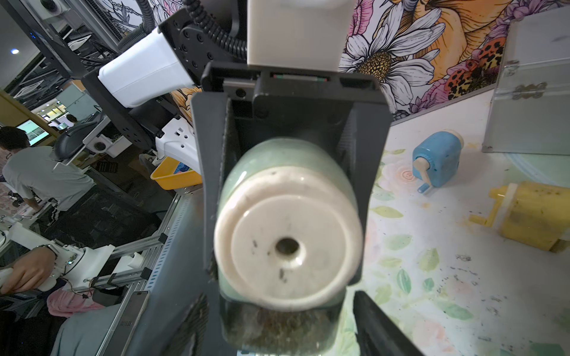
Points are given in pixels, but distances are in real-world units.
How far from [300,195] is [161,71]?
0.854 ft

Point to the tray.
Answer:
(284,341)

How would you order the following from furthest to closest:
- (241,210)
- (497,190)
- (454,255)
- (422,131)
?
(422,131) → (454,255) → (497,190) → (241,210)

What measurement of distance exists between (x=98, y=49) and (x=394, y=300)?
818 mm

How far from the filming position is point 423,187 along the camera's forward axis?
40.0 cm

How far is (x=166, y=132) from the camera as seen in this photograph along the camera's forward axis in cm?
33.3

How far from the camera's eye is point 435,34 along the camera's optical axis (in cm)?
46.1

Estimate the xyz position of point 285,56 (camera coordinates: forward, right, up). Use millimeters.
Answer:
(109, 3, 66)

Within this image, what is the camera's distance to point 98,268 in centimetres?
69.8

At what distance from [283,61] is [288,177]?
0.08 metres

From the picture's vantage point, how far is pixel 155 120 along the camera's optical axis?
33.0cm

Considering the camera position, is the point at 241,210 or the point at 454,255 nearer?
the point at 241,210

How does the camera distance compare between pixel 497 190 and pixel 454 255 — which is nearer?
pixel 497 190

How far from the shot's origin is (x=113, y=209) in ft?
4.19

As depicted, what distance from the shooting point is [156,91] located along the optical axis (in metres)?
0.26

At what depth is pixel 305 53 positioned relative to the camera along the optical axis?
0.11 meters

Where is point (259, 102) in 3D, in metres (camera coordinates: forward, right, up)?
(0.099, -0.010, 0.039)

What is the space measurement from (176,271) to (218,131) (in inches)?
23.18
